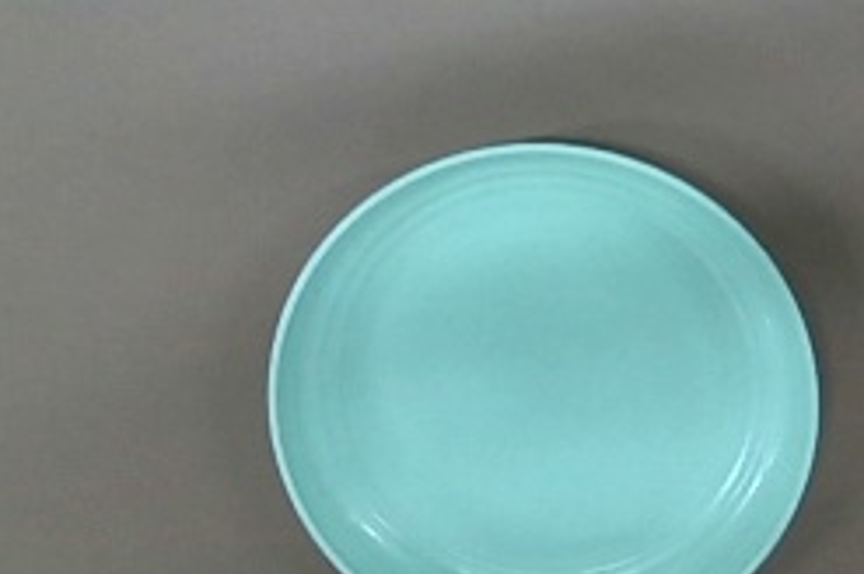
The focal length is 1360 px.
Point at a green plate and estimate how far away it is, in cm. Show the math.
Position in the image: (547, 362)
Edge pixels: (271, 400), (816, 400)
Size in the image = 816 - 271 = 545 px
Real size ≈ 19.5 cm
Distance from the camera = focal length · real size / size in the image = 1360 · 19.5 / 545 = 48.7 cm
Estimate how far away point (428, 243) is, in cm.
48.9
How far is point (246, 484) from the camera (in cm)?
52.2
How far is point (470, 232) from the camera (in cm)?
49.0
